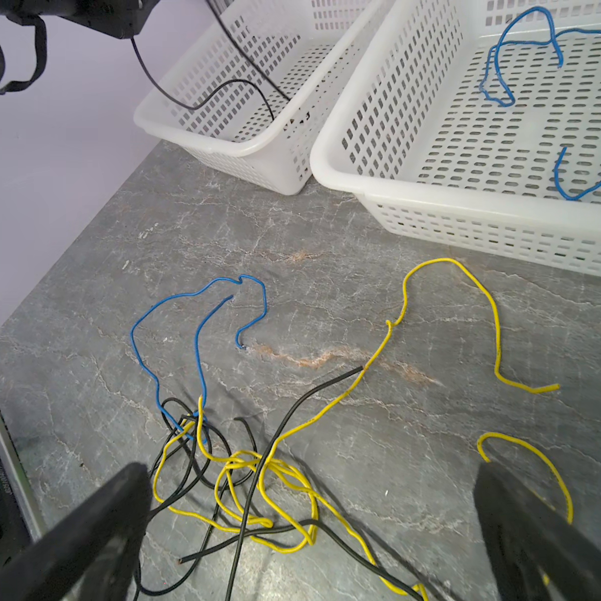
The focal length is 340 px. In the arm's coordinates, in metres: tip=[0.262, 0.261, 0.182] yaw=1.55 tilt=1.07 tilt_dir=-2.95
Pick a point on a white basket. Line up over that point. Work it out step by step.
White basket: pixel (414, 130)
Going straight down, the gripper lands at: (402, 501)
Gap right in the picture ≈ 0.065 m
Gap up in the picture ≈ 0.307 m
Picture right, in the arm's axes = (cos(yaw), sin(yaw)) = (cos(1.55), sin(1.55)) = (0.021, 1.000)
Picture up, in the arm's axes = (-sin(yaw), cos(yaw)) = (-1.000, 0.021)
Move = gap right × picture right + gap up × picture up = 0.065 × (0.021, 1.000) + 0.307 × (-1.000, 0.021) = (-0.306, 0.071) m
Target = tip + move = (0.262, 0.261) + (-0.306, 0.071) = (-0.044, 0.332) m
Length of the move = √((-0.306)² + 0.071²) = 0.314 m
Already lined up (within 0.02 m)? 0.314 ≥ 0.02, so no
